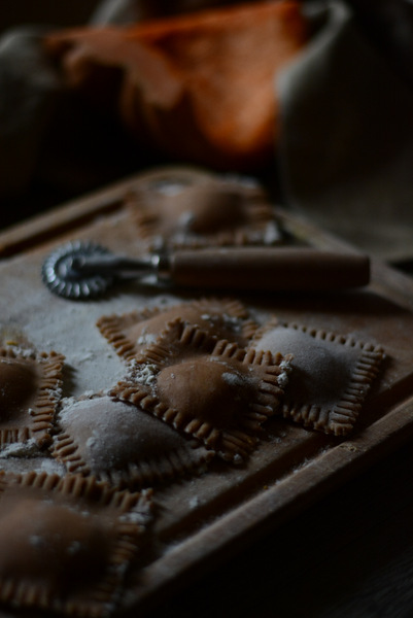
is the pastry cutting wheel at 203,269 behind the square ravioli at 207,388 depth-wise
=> Yes.
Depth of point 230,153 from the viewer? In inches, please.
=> 25.2
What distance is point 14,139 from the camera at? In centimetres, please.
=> 61.7
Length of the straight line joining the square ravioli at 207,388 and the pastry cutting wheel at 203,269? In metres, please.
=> 0.088
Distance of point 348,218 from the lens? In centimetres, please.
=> 60.9
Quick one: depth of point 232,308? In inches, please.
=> 19.4
